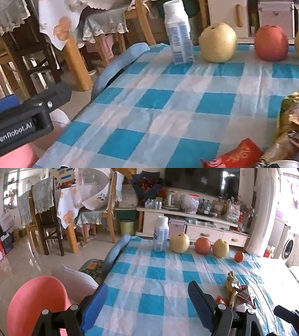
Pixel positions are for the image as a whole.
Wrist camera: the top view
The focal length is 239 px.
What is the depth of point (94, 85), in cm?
52.2
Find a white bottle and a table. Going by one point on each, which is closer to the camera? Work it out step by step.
White bottle: pixel (178, 32), depth ≈ 47.4 cm
Table: pixel (131, 156), depth ≈ 31.4 cm
Comparison: 31.4 < 47.4
Answer: table
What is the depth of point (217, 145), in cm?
30.1
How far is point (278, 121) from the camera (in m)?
0.276
